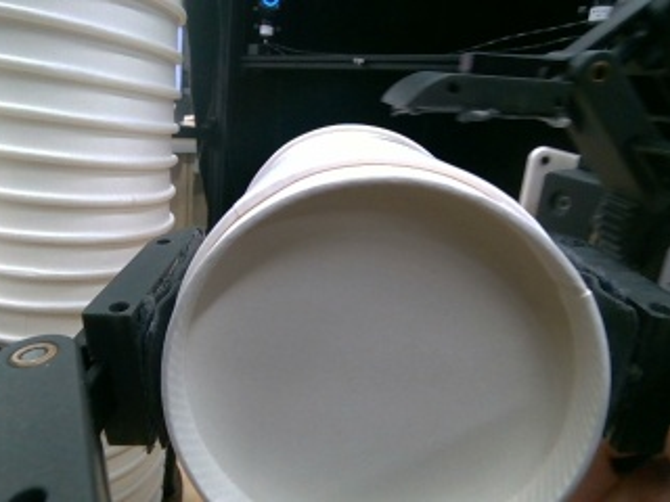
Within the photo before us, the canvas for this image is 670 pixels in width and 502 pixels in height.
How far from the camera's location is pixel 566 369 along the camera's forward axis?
7.9 cm

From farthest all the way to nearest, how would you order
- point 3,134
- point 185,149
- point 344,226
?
point 185,149 > point 3,134 > point 344,226

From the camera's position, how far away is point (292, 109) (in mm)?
1371

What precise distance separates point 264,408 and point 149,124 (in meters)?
0.134

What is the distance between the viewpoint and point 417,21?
1.158 m

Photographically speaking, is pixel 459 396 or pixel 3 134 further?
pixel 3 134

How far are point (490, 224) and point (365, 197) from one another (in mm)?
21

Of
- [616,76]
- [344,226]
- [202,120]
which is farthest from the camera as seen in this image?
[202,120]

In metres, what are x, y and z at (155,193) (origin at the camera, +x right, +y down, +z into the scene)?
(-0.074, -0.024, 0.185)

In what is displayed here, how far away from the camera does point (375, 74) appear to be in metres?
1.203

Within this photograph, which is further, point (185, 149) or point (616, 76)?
point (185, 149)

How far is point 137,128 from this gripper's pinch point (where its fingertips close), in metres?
0.110

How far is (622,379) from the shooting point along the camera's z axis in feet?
0.256

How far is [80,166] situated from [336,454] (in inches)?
5.31

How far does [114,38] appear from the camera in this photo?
0.154 meters

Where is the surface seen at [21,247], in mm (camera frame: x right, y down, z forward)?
(-112, -1, 157)

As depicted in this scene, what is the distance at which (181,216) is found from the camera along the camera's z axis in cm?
195.2

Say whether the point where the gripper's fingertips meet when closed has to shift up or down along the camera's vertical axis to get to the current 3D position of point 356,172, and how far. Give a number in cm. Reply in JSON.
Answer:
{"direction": "up", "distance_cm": 2.0}

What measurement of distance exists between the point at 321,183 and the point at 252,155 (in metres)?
1.490

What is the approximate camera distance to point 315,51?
4.287 feet

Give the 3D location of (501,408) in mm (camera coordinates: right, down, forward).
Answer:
(29, 27, 80)

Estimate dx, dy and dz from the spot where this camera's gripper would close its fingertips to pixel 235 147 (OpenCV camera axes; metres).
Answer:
(-0.344, -0.360, 1.418)

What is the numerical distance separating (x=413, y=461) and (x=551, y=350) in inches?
1.21

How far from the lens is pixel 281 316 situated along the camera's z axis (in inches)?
3.07

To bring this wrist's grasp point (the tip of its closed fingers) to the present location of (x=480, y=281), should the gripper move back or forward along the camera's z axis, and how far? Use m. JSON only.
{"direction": "back", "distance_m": 0.036}

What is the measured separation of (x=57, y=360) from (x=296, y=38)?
142.5cm

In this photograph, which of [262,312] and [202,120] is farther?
[202,120]
